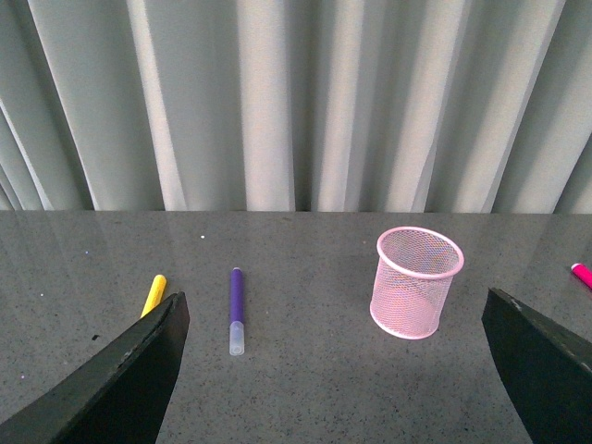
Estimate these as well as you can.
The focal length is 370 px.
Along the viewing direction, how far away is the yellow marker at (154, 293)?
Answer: Maybe 45.1 centimeters.
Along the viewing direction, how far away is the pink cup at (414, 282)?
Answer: Maybe 36.5 centimeters.
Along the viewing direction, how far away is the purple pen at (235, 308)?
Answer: Maybe 43.6 centimeters.
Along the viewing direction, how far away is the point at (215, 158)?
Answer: Maybe 63.0 centimeters.
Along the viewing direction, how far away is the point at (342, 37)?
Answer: Maybe 50.6 centimeters.
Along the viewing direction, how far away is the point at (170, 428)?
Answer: Maybe 31.8 centimeters.
